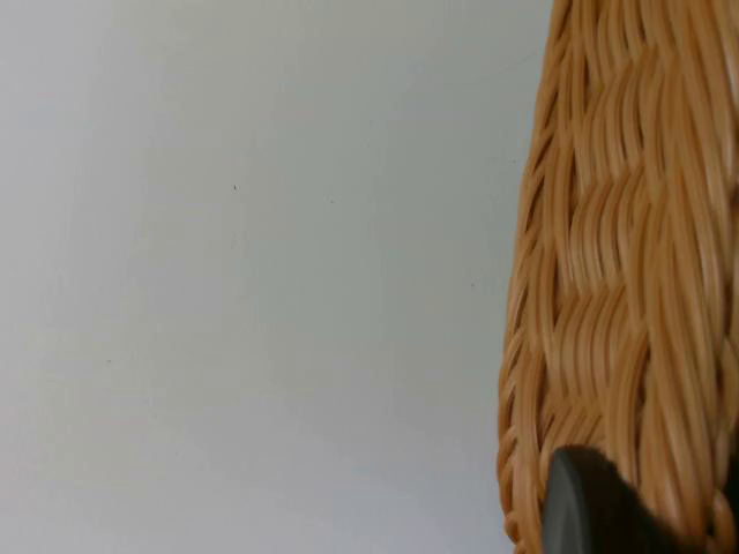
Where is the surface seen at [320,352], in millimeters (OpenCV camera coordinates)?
(-20, 23, 258)

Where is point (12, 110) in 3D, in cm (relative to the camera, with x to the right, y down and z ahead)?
(-11.6, -5.7, 22.8)

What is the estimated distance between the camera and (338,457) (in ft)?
0.845

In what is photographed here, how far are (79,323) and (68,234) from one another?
0.095ft

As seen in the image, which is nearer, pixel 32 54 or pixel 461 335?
pixel 32 54

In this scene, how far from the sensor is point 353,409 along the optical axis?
0.261 meters

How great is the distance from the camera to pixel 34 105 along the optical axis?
9.10 inches

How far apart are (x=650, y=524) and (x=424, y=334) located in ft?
0.603

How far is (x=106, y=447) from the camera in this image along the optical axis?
0.231 m

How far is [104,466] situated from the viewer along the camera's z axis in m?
0.230

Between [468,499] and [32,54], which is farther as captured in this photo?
[468,499]

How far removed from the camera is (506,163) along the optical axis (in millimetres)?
289

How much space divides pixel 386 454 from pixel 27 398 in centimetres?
12.3

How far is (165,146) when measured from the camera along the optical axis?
245 mm

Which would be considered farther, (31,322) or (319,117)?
(319,117)

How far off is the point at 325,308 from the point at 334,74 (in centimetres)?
8.9

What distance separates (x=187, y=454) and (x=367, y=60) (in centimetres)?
16.0

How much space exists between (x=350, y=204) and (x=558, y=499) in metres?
0.174

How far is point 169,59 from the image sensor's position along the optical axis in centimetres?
24.8

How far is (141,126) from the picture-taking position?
0.797 feet

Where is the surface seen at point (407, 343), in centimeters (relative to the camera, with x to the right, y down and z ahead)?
(1.3, 2.0, 27.0)
